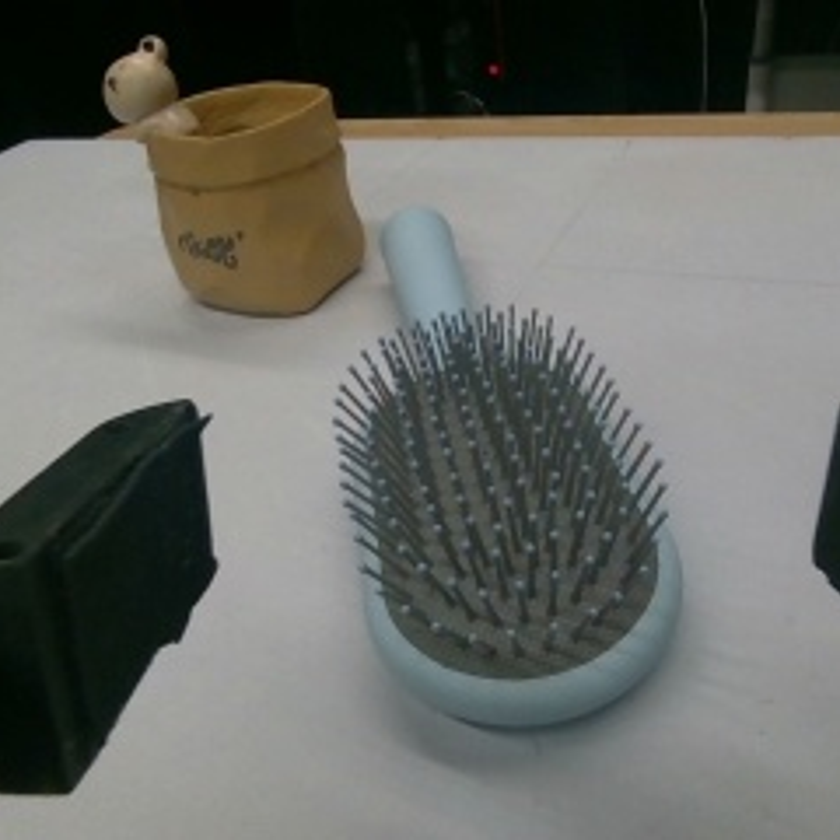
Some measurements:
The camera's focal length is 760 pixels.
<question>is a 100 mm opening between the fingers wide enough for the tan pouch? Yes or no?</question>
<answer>yes</answer>
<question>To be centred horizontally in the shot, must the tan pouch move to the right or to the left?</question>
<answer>right</answer>
